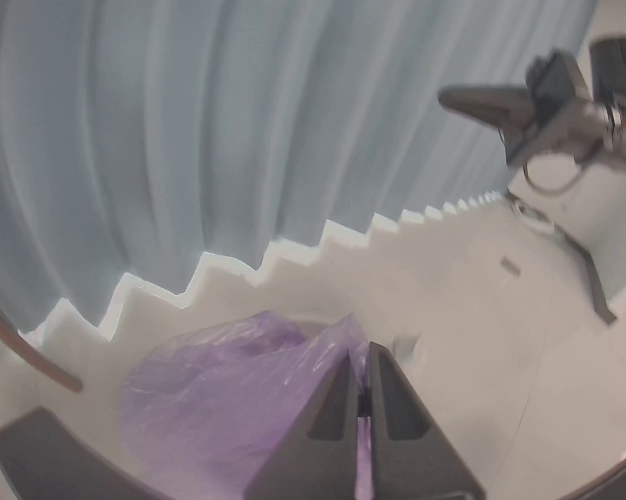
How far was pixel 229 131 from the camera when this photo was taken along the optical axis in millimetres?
373

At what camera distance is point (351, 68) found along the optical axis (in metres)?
0.364

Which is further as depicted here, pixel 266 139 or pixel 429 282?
pixel 429 282

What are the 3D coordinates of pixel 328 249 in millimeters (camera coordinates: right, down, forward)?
(49, -2, 734)

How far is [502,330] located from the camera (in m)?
0.593

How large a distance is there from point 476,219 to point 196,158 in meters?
1.435

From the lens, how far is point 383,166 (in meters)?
0.611

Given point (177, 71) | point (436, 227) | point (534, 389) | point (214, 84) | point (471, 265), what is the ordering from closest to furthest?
point (177, 71) < point (214, 84) < point (534, 389) < point (471, 265) < point (436, 227)

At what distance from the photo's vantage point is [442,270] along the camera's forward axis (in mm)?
769

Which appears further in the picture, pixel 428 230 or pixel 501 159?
pixel 501 159

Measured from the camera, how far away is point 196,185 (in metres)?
0.442

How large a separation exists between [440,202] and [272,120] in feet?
3.253

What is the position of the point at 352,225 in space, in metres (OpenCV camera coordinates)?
(0.130, -0.079, 0.756)

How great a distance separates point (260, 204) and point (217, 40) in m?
0.296

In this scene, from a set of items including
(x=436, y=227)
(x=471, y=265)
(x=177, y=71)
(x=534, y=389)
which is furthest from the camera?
(x=436, y=227)

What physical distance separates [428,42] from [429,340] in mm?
766

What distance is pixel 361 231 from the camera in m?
0.764

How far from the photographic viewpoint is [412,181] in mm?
765

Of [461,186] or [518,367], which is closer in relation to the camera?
[518,367]

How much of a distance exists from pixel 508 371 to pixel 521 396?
0.084 metres

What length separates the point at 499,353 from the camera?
52.9 centimetres

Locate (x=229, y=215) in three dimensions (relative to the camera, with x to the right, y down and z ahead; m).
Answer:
(-0.179, -0.071, 0.493)

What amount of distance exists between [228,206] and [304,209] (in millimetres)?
194
